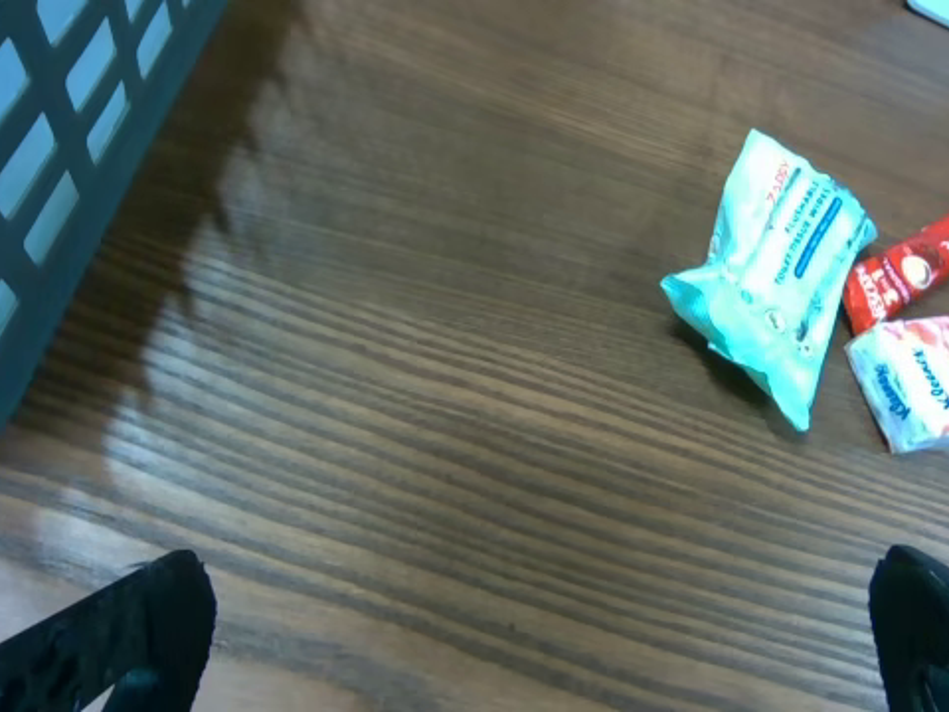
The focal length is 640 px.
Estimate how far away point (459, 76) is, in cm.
30.8
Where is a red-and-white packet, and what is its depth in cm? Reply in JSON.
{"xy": [892, 277], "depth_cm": 30.9}
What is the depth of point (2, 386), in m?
0.19
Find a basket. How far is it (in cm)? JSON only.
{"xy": [50, 78], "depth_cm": 15.4}
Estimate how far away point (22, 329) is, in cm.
18.5
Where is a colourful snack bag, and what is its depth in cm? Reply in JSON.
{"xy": [762, 295], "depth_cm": 25.9}
